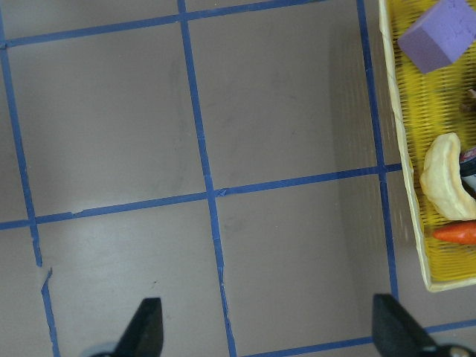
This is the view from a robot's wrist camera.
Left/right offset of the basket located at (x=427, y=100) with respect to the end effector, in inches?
9.4 in to the right
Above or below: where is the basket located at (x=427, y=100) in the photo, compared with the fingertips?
above
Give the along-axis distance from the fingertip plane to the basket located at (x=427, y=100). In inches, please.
12.8 in
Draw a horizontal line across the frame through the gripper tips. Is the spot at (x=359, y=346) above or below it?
below
